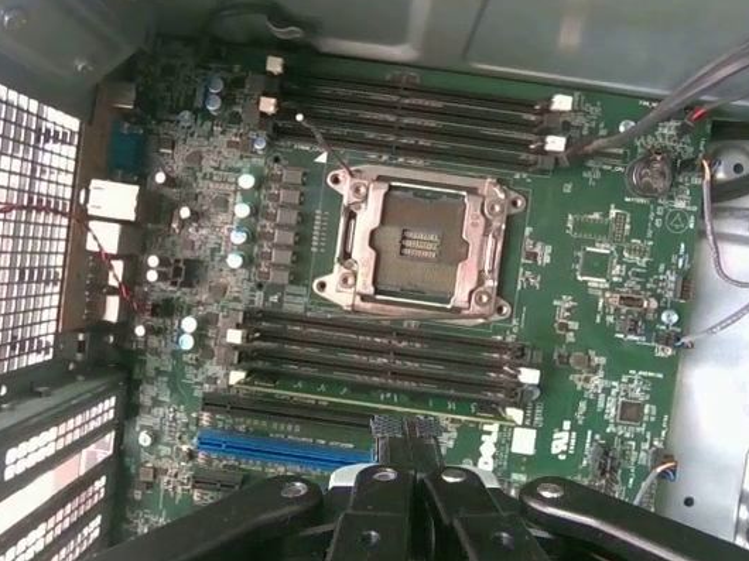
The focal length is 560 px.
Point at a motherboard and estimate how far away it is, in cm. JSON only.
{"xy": [380, 239], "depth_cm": 28.9}
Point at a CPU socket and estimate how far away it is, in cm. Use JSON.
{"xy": [421, 235], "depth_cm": 29.0}
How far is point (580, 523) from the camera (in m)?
0.09
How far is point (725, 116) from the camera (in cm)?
29.7
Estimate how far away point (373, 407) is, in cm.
29.3
